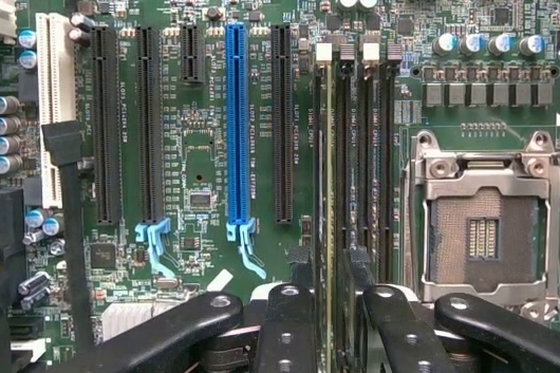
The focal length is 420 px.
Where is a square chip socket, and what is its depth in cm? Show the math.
Location: (484, 222)
Edges: (411, 226), (559, 226)
Span in the image = 559 - 411 = 148 px
Actual span ~ 7.3 cm
Distance from the camera = focal length * actual span / span in the image = 420 * 7.3 / 148 = 20.7 cm
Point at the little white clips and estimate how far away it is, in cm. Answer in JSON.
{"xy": [324, 53], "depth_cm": 17.7}
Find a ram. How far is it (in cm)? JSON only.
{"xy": [331, 244], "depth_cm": 19.8}
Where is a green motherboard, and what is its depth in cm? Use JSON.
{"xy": [208, 101], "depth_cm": 19.7}
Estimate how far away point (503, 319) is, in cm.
9.2
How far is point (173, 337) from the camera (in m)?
0.08
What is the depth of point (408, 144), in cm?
19.9
